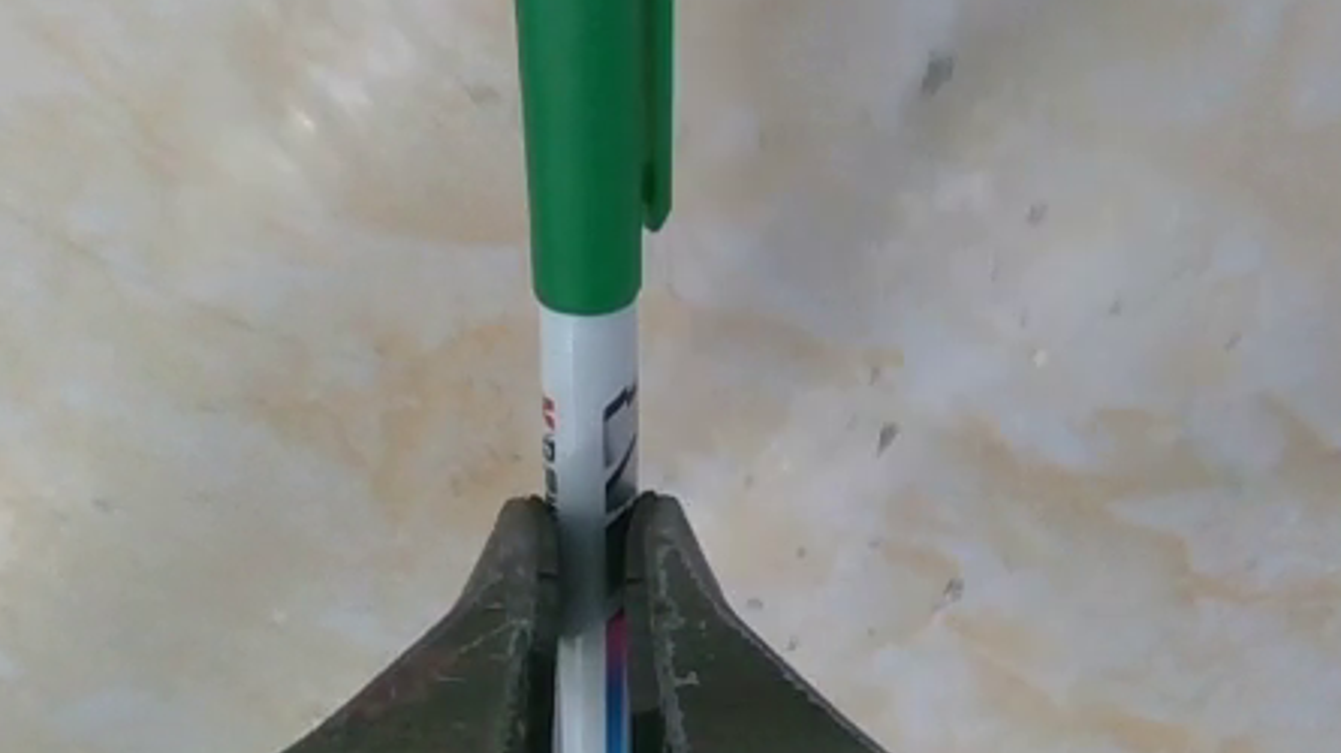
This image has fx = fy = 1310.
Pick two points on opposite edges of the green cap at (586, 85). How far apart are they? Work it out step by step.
Actual span ≈ 1.4 cm
Edge pixels: (523, 90), (673, 80)
Span in pixels = sqrt((673 - 523)^2 + (90 - 80)^2) = 150 px
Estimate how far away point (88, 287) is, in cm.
20.9
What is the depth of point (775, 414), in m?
0.205
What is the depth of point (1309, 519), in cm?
20.2
